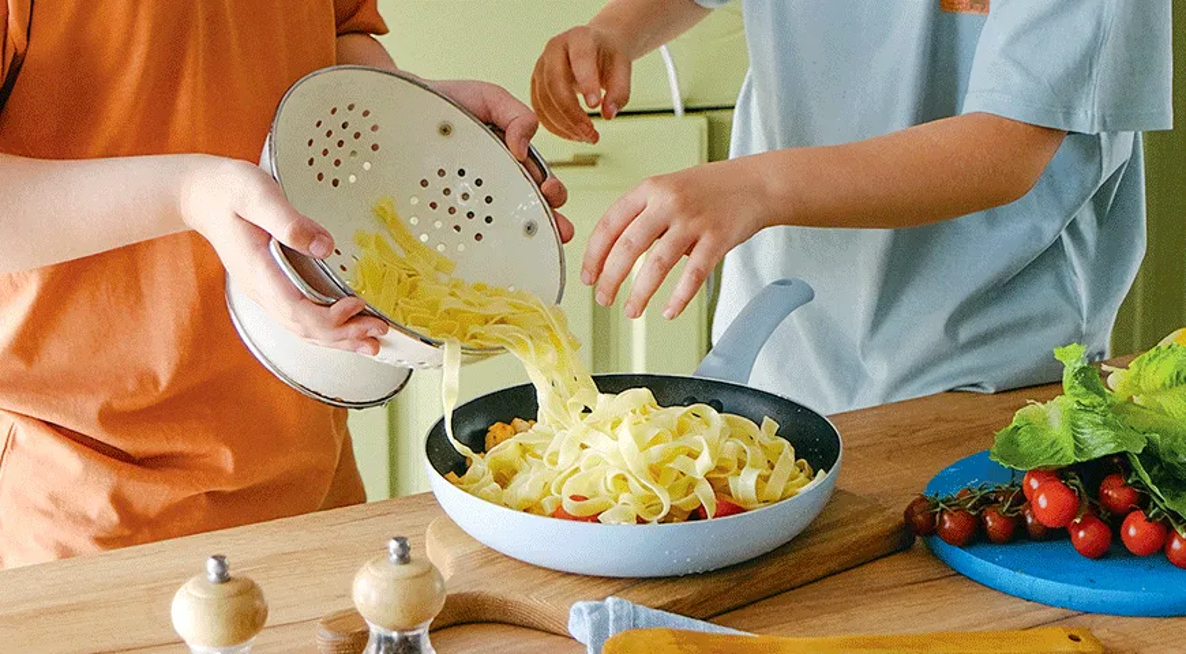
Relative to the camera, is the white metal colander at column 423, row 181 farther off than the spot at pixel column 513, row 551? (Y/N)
Y.

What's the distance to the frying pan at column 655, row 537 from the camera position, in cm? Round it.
116 cm.

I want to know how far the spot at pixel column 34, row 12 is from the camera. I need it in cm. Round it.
133 cm.

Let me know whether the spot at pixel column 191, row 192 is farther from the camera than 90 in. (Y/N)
N.

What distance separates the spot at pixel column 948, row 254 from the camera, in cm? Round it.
155 cm.

